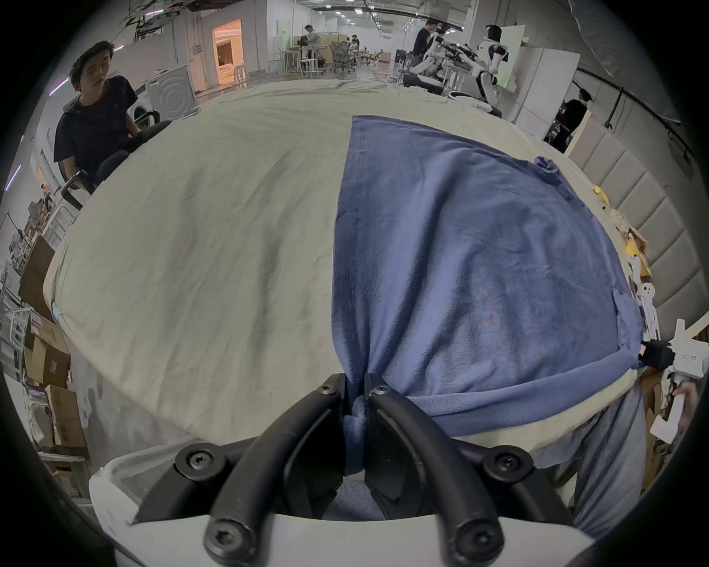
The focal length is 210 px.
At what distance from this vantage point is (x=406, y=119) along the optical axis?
345 millimetres

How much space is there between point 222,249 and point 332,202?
109mm

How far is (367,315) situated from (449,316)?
56 millimetres

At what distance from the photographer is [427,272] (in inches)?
6.11

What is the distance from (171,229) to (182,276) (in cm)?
7.6

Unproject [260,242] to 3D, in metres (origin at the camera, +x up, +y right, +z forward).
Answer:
(0.035, -0.078, 0.161)

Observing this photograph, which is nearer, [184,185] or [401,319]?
[401,319]

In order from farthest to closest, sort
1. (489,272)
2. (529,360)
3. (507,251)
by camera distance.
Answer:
(507,251) > (489,272) > (529,360)

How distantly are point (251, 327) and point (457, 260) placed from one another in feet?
0.541

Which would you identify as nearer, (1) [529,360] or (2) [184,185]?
(1) [529,360]

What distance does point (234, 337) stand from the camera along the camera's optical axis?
124 millimetres

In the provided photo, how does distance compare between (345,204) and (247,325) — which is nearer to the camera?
(247,325)

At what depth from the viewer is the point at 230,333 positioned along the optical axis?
12.5 cm

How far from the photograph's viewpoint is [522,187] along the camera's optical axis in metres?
0.269

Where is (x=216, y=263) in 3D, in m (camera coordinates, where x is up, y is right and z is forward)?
(0.017, -0.113, 0.149)

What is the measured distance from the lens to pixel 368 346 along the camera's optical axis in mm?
124

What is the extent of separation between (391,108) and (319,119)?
20.2 centimetres

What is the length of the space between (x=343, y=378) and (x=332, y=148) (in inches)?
10.79

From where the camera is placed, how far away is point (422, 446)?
5.1 centimetres

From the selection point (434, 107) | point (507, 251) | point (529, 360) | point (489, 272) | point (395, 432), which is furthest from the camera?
point (434, 107)

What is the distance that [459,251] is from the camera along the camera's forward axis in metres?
0.167

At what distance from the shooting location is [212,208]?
180 millimetres

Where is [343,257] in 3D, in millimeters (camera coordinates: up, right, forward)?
(20, -9, 156)
